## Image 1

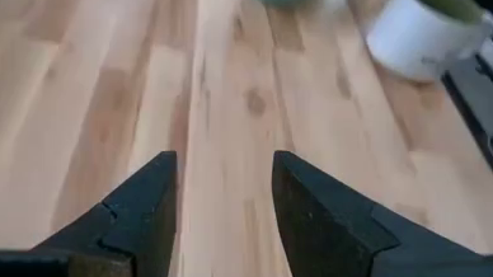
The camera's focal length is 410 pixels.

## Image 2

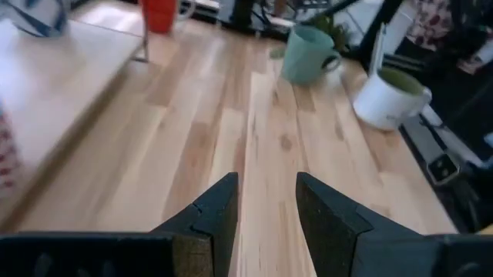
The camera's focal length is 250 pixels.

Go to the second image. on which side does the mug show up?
right
